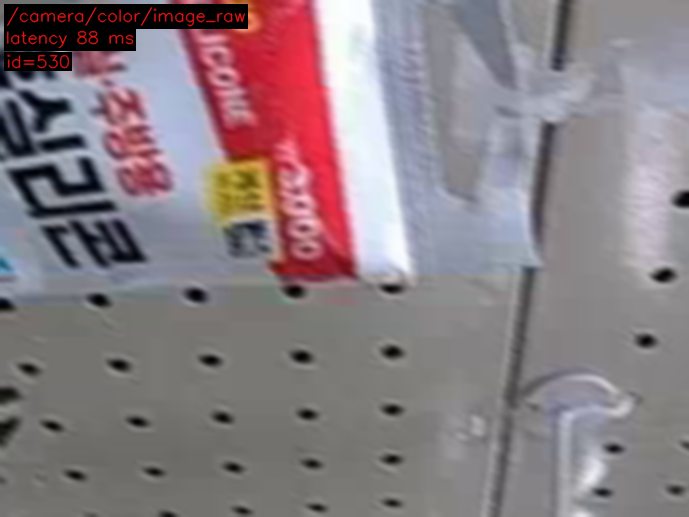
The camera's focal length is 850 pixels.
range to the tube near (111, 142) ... 0.103 m
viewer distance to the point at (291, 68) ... 0.098 m
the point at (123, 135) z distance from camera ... 0.102 m
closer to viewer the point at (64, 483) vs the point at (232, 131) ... the point at (232, 131)
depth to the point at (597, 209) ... 0.236 m
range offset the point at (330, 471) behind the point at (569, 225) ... 0.076 m
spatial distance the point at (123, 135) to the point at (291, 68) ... 0.022 m
